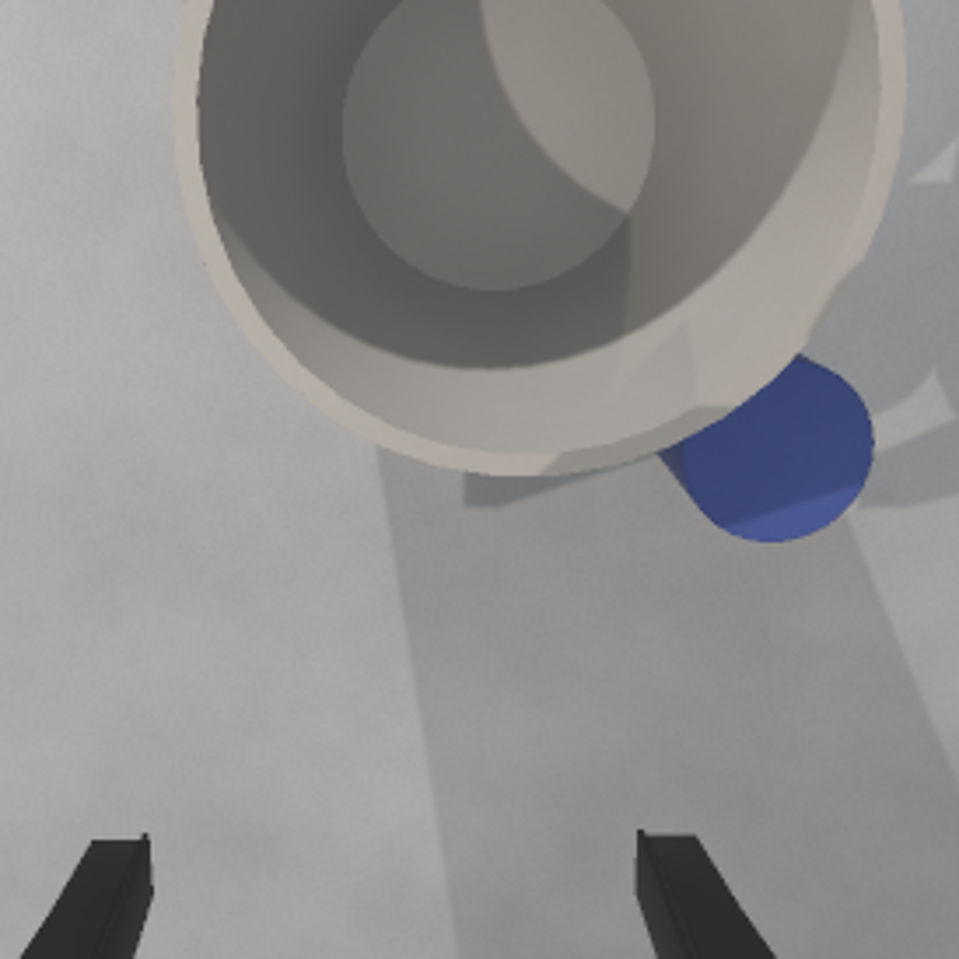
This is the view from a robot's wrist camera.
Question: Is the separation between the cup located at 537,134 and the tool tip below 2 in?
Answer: no

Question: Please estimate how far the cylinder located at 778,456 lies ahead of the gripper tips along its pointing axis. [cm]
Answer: The forward distance from the fingertips along the gripper's axis to the cylinder located at 778,456 is 5 cm.

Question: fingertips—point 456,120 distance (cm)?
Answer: Distance from the claw tips to point 456,120 is estimated at 13 cm.

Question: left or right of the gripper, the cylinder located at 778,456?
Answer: With the gripper as reference, the cylinder located at 778,456 sits to the right.

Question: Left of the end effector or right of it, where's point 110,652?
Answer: Aligning the TCP with point 110,652 requires a shift to the left.

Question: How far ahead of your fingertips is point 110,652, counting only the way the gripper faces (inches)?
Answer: Only counting the approach direction, point 110,652 is forward of the fingertip plane by 4 in.

